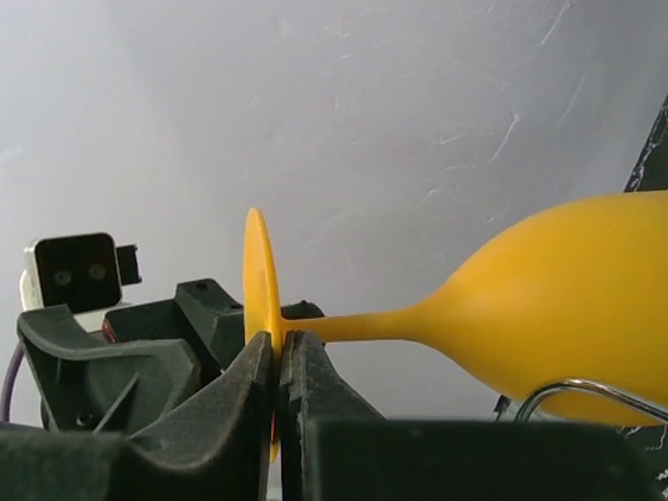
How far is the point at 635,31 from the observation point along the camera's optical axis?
607 millimetres

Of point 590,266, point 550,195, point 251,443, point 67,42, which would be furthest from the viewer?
point 550,195

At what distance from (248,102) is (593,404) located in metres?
0.491

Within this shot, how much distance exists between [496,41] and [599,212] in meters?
0.474

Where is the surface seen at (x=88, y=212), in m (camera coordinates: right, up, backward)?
(-0.273, 0.042, -0.599)

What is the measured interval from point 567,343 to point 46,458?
152 mm

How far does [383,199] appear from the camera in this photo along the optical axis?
0.635 metres

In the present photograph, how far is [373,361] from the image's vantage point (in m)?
0.712

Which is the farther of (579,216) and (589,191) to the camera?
(589,191)

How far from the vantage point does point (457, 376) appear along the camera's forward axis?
741 mm

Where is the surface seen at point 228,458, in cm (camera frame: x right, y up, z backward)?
(-1.2, -2.4, -6.2)

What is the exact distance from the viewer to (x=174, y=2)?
0.537 metres

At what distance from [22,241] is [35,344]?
0.449 meters

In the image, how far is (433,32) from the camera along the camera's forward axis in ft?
1.898

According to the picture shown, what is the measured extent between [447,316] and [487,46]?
0.497 metres

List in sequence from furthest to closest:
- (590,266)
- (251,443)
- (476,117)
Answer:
(476,117) → (590,266) → (251,443)

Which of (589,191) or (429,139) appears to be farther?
(589,191)

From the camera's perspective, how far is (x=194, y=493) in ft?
0.147

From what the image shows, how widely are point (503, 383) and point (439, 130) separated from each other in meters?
0.483

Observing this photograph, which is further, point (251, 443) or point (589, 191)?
point (589, 191)

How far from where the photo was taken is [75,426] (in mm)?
208

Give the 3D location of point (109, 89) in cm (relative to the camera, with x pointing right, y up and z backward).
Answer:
(-23.0, 16.4, -55.7)

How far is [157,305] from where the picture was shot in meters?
0.278
